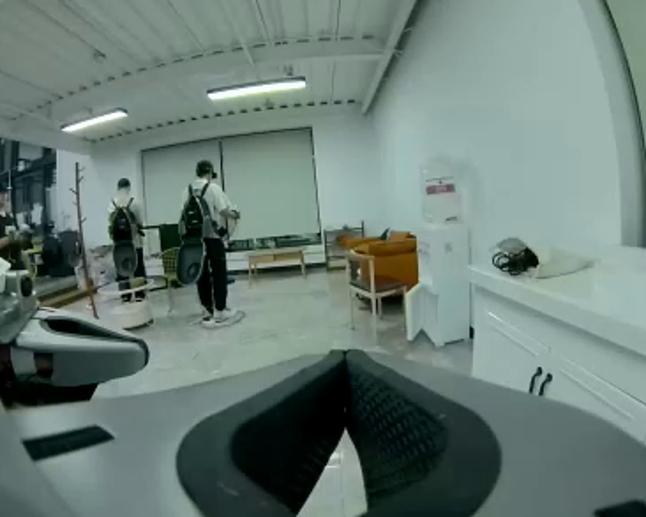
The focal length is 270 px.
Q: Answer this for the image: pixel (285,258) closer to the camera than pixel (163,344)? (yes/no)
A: No
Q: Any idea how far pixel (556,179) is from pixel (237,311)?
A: 2.97 m
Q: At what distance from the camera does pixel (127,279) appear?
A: 3.09 m
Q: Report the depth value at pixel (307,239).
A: 4.44 m
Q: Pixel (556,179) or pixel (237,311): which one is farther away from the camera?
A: Pixel (237,311)
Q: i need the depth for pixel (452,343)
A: 1.77 m
